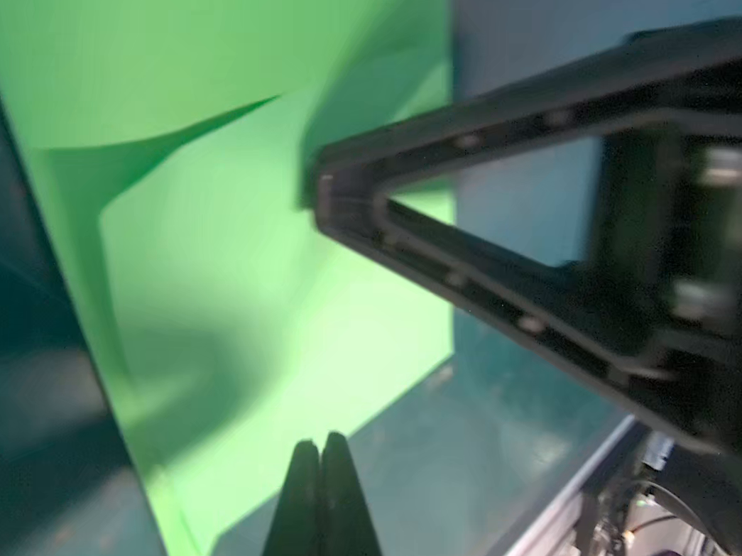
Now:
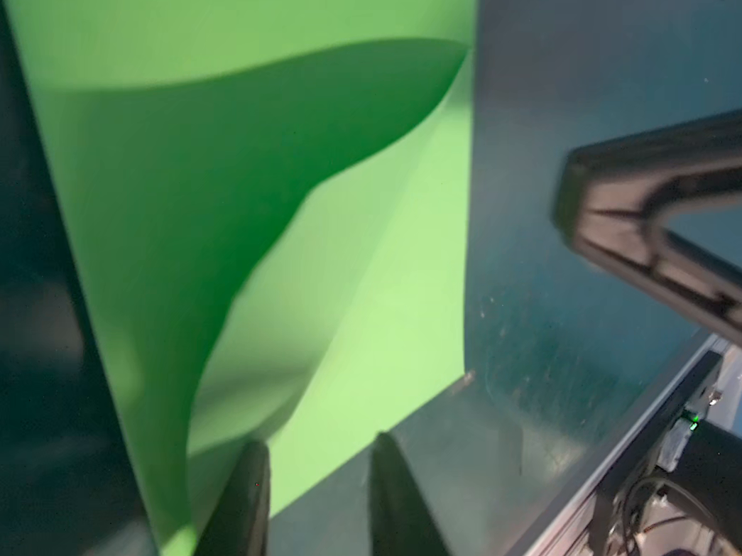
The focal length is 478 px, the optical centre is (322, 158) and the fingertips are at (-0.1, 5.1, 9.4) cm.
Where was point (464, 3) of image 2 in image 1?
[434, 9]
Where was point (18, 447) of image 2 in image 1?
out of view
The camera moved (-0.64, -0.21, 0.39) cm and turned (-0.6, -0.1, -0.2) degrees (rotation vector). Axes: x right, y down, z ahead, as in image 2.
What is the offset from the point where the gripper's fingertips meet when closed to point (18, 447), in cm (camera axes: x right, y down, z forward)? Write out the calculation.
Match in image 1: out of view, so can't triangulate
Depth by eye: about 7.6 cm
Right of the camera: about -4.9 cm
Down from the camera: about 4.3 cm
Offset = (right, down, depth) - fingertips = (-4.9, 4.3, 7.6) - (-0.1, 5.1, 9.4) = (-4.8, -0.8, -1.8) cm
Would closing now pinch that exact spot? maybe
